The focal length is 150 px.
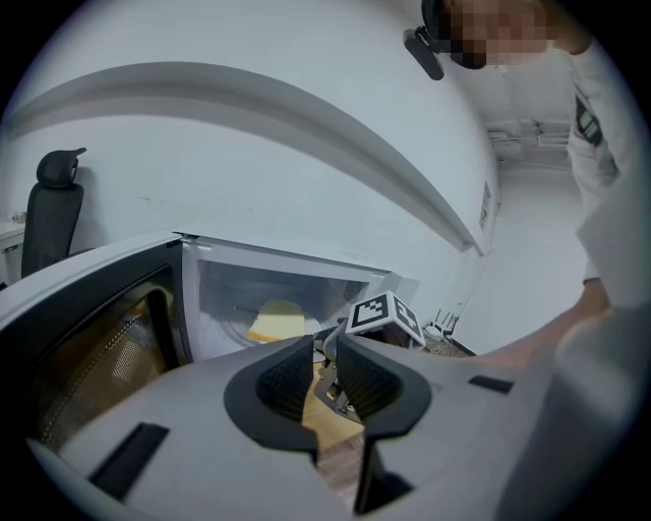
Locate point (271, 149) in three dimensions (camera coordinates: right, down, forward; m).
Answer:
(-0.222, -0.456, 0.529)

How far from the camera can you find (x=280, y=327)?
0.29 m

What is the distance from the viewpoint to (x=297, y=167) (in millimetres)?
597

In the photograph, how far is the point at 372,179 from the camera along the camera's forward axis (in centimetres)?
76.8

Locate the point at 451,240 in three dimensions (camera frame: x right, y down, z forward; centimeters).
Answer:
(132.9, -20.9, 135.5)

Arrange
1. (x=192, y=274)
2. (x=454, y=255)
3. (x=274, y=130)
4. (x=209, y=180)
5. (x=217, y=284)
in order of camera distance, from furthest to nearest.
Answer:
(x=454, y=255) > (x=274, y=130) > (x=209, y=180) > (x=217, y=284) > (x=192, y=274)

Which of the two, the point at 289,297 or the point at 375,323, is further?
the point at 289,297

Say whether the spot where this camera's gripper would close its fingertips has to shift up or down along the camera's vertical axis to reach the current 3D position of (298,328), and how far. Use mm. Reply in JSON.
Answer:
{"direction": "down", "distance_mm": 92}

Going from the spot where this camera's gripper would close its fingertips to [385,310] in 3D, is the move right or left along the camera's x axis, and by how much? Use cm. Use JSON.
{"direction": "right", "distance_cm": 6.7}

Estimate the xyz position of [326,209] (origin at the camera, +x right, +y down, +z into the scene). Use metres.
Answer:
(0.003, -0.242, 0.703)

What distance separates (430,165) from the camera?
2.337 ft

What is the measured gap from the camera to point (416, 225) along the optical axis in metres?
1.02

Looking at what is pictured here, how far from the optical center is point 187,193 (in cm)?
44.2

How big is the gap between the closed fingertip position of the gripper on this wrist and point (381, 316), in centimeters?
9.2

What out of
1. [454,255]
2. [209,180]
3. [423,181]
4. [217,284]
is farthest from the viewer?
[454,255]

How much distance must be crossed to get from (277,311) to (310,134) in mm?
723

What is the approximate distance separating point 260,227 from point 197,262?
18.64 inches

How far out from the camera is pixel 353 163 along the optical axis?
0.70 meters

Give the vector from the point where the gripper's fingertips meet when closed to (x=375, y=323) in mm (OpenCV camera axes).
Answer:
(53, 23, 64)

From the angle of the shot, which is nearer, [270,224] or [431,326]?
[270,224]

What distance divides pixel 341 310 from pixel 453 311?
8.271 feet

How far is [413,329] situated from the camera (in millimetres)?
170

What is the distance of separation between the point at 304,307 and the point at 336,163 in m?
0.65

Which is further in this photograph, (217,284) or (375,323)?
(217,284)

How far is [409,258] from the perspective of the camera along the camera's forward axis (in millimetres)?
1081

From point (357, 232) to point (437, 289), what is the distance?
135.7 centimetres

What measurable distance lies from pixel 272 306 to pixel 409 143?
0.93 meters
